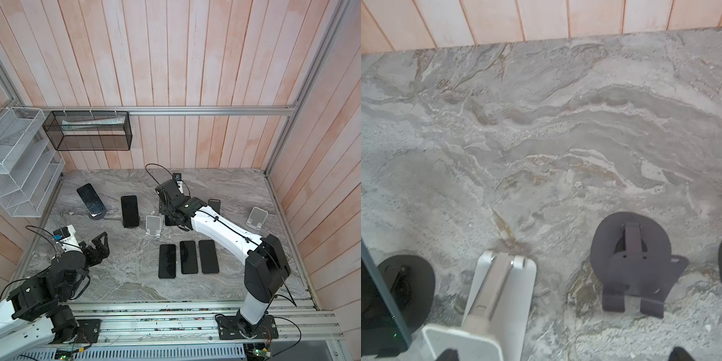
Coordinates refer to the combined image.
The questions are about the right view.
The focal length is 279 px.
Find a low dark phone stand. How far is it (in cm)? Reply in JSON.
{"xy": [633, 263], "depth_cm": 21.9}
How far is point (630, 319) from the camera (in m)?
0.275
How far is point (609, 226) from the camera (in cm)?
31.0
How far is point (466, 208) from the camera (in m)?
0.337
